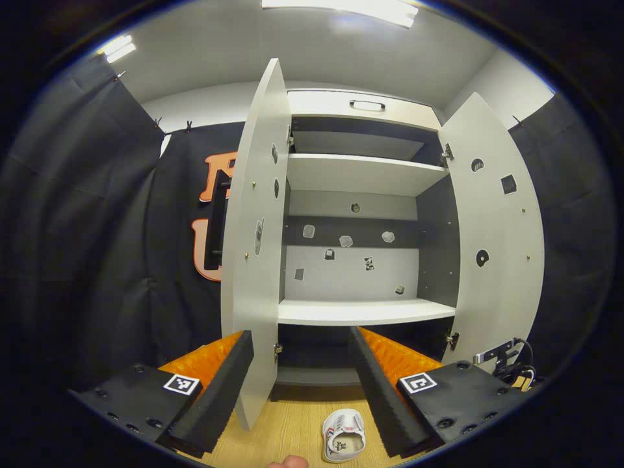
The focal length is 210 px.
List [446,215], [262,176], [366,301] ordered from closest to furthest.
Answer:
[262,176] < [446,215] < [366,301]

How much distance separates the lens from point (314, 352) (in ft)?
1.909

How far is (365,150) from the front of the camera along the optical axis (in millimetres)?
783

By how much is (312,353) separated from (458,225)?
2.077ft

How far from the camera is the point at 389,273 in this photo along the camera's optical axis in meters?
0.776

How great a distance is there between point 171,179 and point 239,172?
3.028 feet

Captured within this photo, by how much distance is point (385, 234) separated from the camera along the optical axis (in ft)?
2.637

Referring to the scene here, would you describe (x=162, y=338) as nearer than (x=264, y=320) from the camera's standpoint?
No

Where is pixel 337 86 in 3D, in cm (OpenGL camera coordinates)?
(31.5, 187.9, -177.2)

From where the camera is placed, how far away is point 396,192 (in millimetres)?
803

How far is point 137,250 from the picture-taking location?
2.267ft

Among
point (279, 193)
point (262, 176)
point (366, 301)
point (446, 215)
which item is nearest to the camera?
point (262, 176)

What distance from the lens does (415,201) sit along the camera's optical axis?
0.823 metres

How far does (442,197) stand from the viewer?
59.6 cm

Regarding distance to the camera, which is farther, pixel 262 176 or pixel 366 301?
pixel 366 301

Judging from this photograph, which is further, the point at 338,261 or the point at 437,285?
the point at 338,261

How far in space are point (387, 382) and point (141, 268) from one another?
1030 mm

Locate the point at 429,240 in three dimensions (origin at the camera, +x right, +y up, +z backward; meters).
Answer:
(0.441, -0.027, -0.688)

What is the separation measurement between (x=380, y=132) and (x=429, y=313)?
0.676 metres

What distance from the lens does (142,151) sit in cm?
71.6

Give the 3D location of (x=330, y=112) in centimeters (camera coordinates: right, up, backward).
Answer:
(6.5, 43.7, -55.7)

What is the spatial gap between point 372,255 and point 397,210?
0.240 meters

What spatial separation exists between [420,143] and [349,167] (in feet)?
1.192
